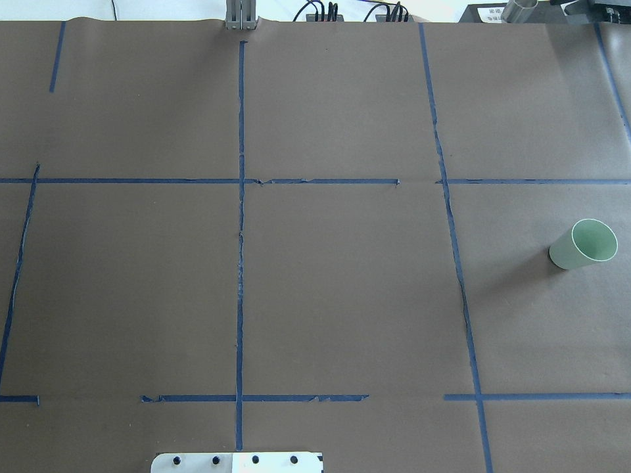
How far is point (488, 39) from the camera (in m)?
1.03
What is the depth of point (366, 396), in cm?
76.1
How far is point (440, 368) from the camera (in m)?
0.78
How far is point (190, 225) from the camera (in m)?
0.86
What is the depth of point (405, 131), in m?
0.94
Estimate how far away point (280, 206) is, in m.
0.88
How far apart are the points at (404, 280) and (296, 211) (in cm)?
23.7
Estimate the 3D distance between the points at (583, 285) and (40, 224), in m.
1.01
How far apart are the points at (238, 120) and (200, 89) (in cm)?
11.5
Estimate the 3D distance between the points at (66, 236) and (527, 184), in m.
0.90
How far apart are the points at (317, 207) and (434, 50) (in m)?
0.48
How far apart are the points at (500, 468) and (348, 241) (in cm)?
44.0
